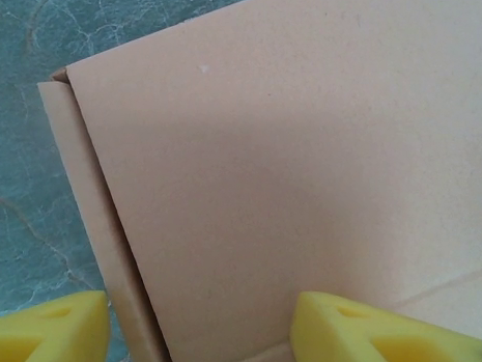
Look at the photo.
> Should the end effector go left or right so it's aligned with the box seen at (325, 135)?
Right
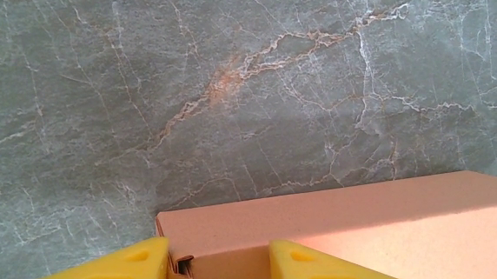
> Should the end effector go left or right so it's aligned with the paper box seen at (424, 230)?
Right
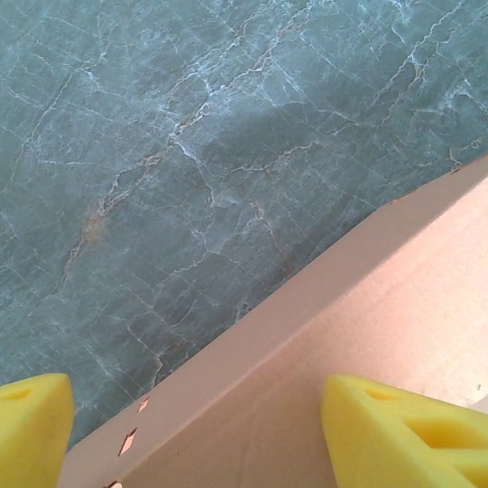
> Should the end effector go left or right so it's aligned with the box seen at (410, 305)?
Right
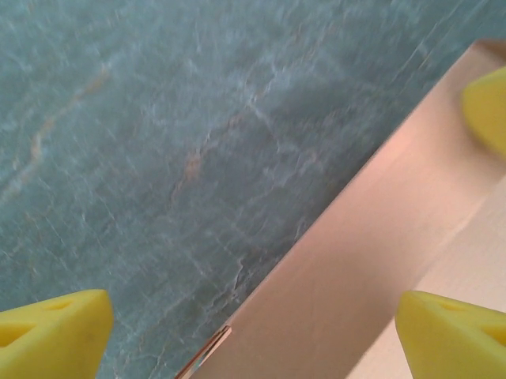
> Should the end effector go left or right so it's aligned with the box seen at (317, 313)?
Right
